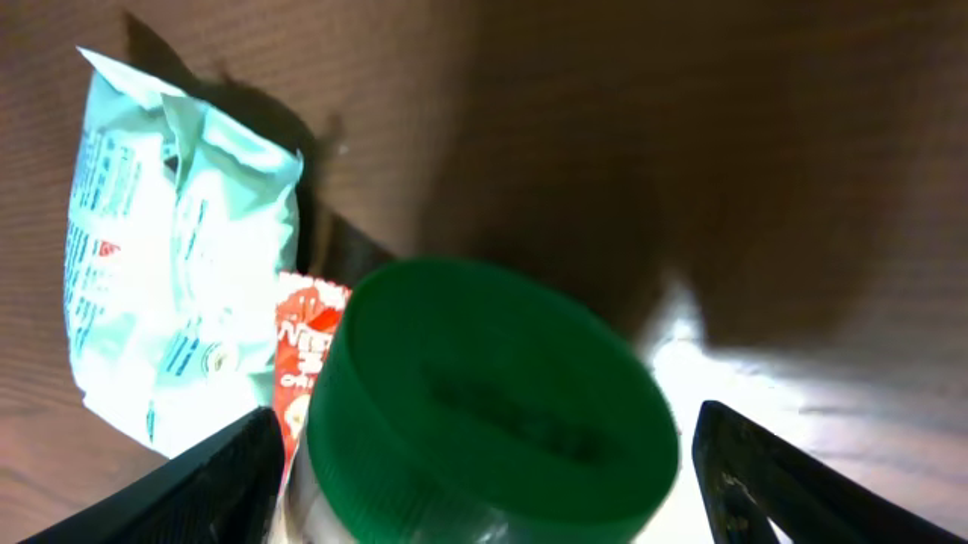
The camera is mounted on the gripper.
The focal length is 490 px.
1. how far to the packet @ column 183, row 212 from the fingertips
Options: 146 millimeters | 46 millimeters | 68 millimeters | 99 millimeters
99 millimeters
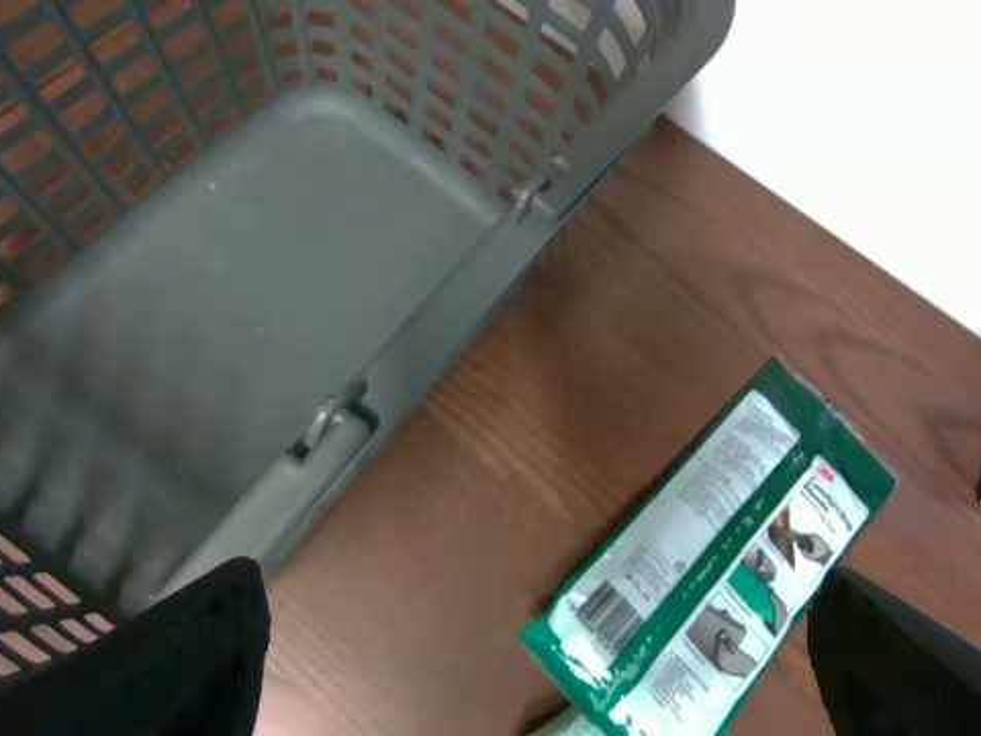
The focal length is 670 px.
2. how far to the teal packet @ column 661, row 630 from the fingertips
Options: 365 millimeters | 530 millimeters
365 millimeters
